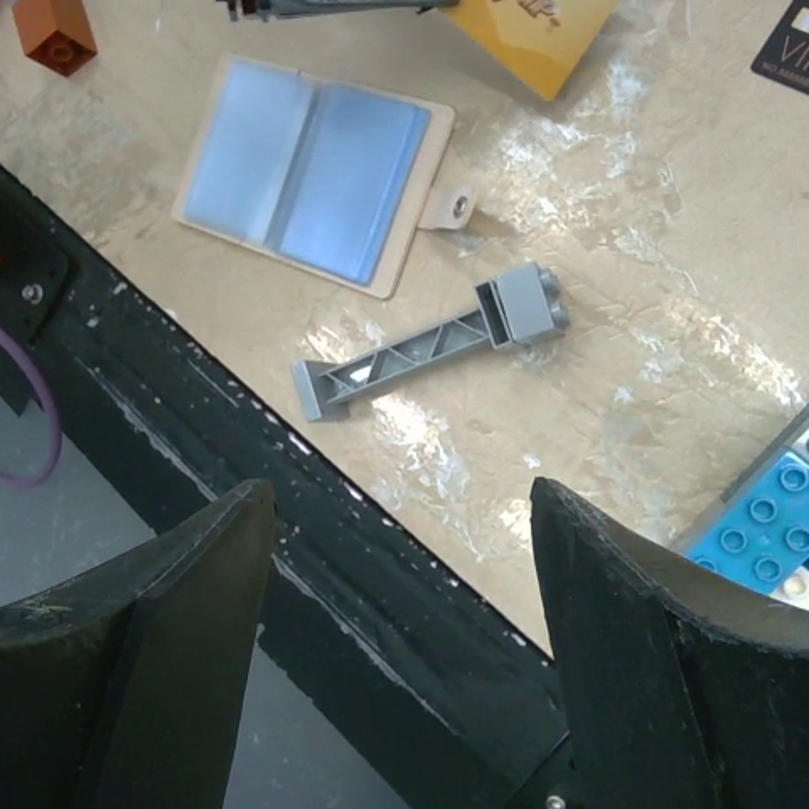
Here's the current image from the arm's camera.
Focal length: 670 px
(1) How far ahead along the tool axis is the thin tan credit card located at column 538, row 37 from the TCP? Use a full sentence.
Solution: Depth-wise, along the approach, the thin tan credit card located at column 538, row 37 lies in front of the fingers by 23 cm.
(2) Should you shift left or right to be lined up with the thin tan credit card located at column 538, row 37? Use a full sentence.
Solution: The thin tan credit card located at column 538, row 37 lies to the gripper's right.
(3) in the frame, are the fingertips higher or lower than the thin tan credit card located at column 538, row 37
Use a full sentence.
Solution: In the frame, the fingertips appear lower than the thin tan credit card located at column 538, row 37.
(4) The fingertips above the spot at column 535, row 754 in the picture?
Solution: Yes.
